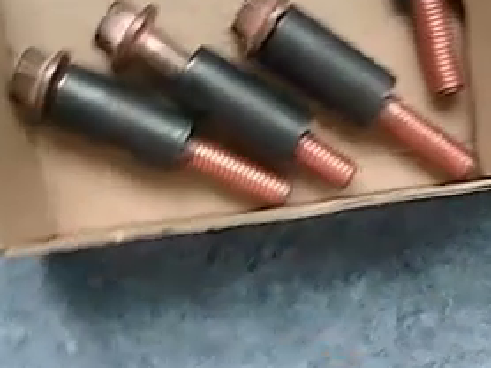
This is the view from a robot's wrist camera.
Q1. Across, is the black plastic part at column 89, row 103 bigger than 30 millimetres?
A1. no

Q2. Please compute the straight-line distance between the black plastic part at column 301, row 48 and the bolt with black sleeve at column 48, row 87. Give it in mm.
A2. 64 millimetres

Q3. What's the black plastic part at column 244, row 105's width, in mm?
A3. 17 millimetres

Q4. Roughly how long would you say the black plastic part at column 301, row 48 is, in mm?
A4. 34 millimetres

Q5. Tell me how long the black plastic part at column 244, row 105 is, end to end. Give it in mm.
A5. 33 millimetres

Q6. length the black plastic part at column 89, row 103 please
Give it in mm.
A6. 34 millimetres

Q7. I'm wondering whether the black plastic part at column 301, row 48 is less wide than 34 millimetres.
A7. yes

